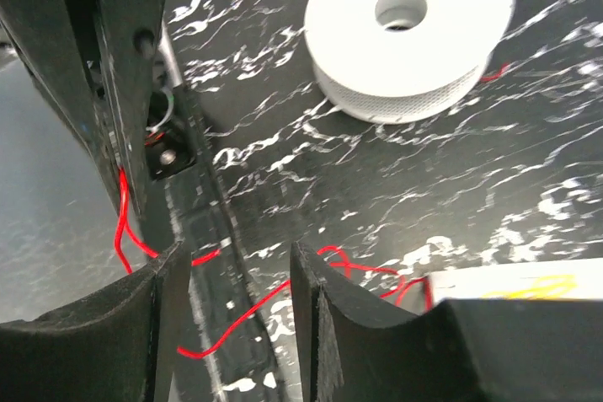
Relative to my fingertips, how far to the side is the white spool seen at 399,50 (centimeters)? Should be 15.5 centimeters right.
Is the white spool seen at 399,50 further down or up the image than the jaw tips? In the image, the white spool seen at 399,50 appears further up.
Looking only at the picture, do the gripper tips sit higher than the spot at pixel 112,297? Yes.
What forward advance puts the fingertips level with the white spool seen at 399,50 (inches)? 10.7 inches in the pointing direction.
